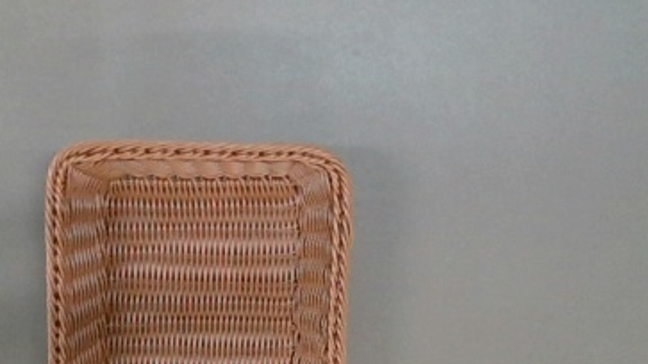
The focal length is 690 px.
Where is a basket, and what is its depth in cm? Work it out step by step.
Location: (199, 254)
Edges: (50, 340), (343, 340)
Apparent size = 343 - 50 = 293 px
Real size ≈ 23.9 cm
Depth = focal length * real size / apparent size = 690 * 23.9 / 293 = 56.3 cm
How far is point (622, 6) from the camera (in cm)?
60.9
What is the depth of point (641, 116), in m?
0.622
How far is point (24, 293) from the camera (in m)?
0.620
